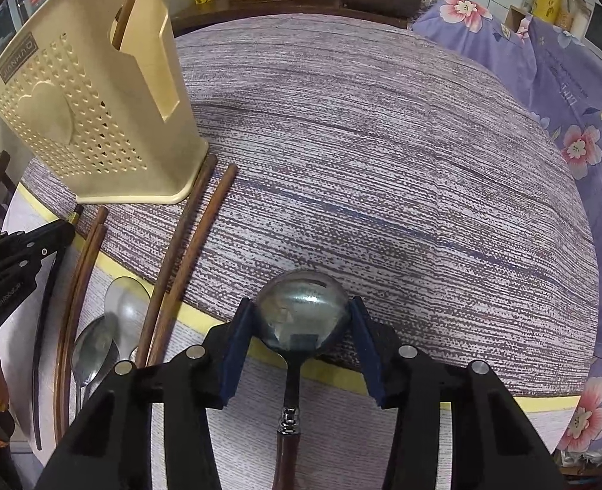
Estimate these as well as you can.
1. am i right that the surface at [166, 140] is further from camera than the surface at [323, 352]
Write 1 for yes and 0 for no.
1
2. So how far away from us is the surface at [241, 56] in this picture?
26 cm from the camera.
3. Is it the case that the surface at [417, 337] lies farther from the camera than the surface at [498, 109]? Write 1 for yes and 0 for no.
0
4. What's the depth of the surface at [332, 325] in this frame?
Its depth is about 10 cm.
